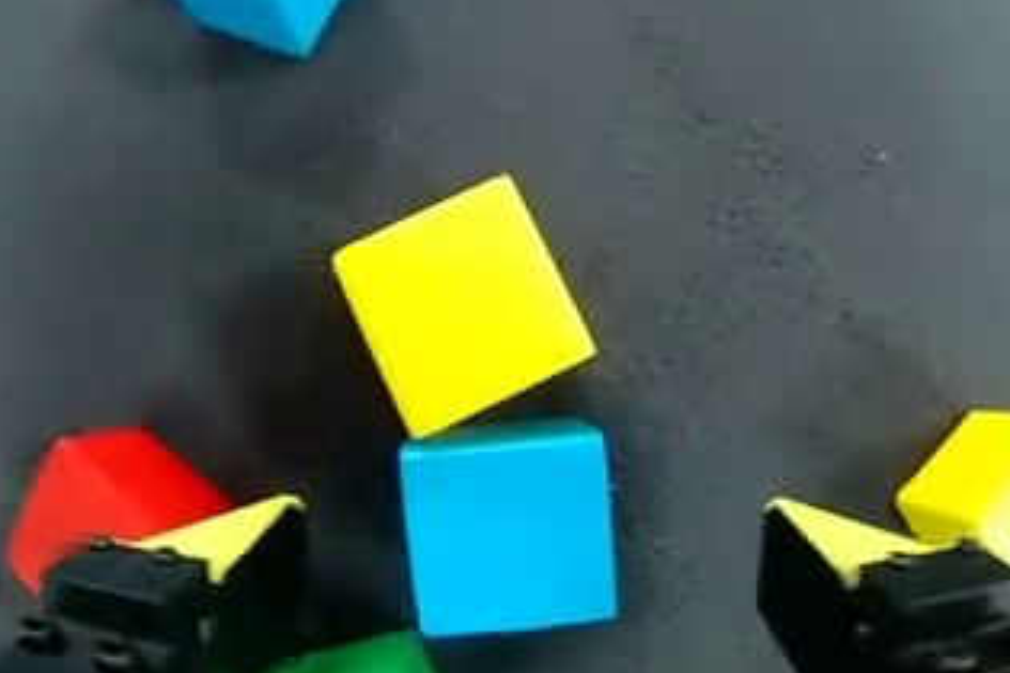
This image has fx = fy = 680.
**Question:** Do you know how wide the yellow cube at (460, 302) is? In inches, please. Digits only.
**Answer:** 1.2

